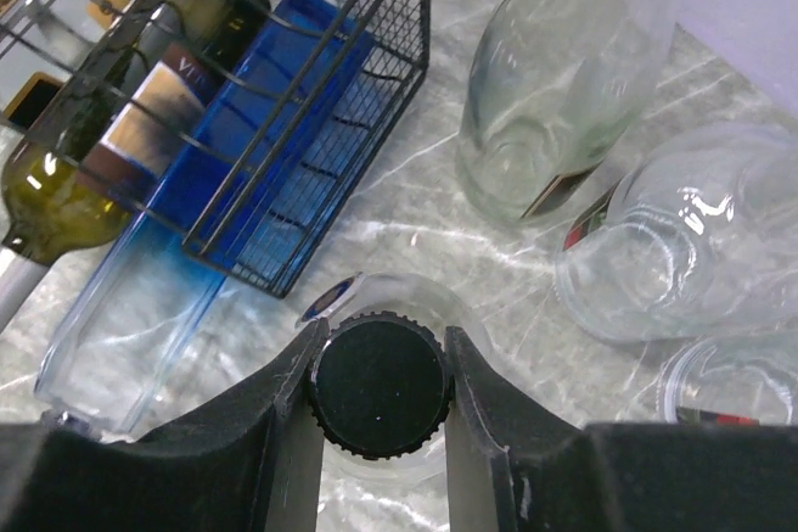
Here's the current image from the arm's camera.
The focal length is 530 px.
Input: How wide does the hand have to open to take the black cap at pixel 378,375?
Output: 3 cm
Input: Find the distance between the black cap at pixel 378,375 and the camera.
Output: 10 cm
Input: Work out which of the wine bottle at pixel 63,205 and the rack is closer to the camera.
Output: the wine bottle
